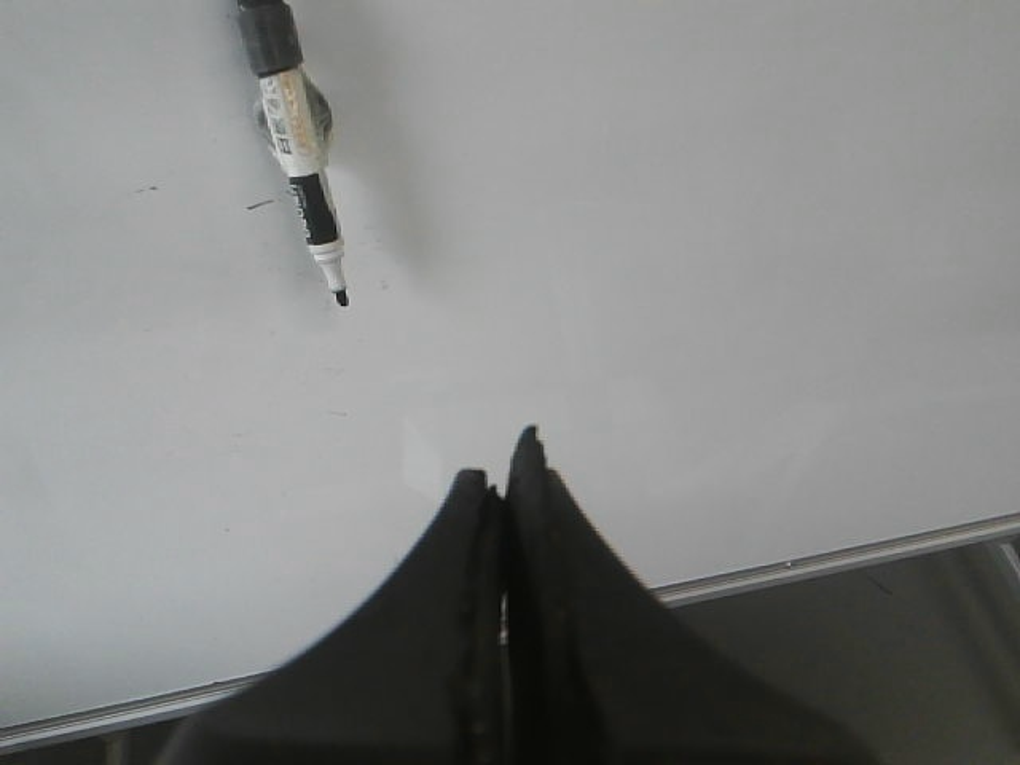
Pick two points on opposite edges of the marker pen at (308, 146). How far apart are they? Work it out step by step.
Actual size ≈ 2.1 cm
Opposite edges: (278, 158), (327, 139)
Size in pixels = sqrt((327 - 278)^2 + (158 - 139)^2) = 53 px
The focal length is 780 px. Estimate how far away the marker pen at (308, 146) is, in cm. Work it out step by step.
Depth = focal length * actual size / size in pixels = 780 * 2.1 / 53 = 30.9 cm
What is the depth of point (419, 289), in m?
0.37
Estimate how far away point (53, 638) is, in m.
0.40
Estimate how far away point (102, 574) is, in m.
0.39
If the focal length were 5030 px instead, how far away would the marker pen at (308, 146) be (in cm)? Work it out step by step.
Depth = focal length * actual size / size in pixels = 5030 * 2.1 / 53 = 199.3 cm
